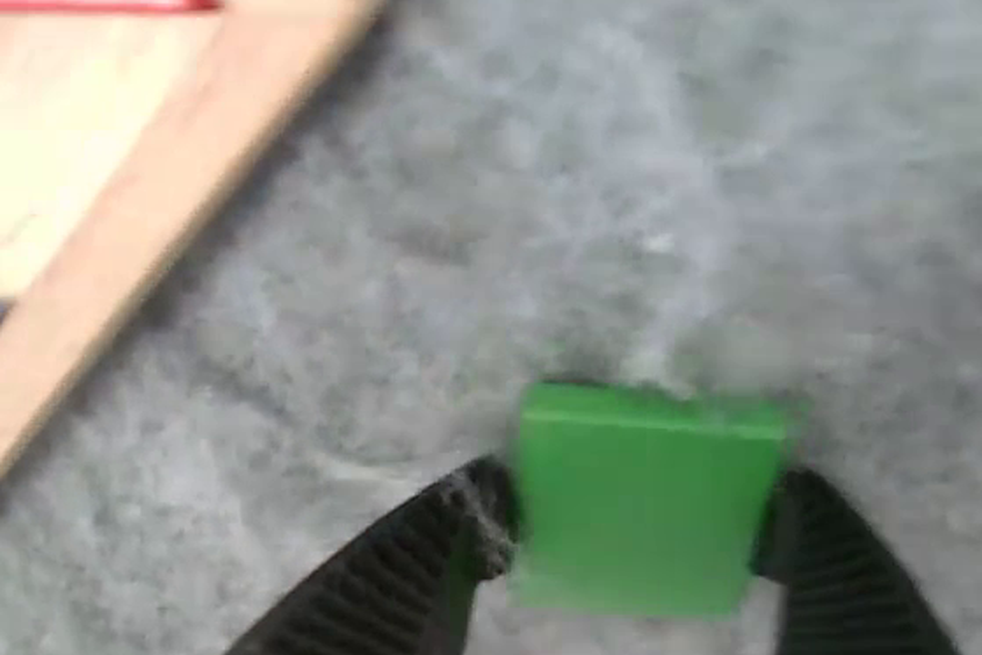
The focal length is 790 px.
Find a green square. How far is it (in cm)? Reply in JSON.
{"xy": [642, 487], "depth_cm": 11.1}
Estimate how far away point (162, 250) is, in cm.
9.7
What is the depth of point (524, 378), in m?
0.109
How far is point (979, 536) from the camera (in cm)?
12.0
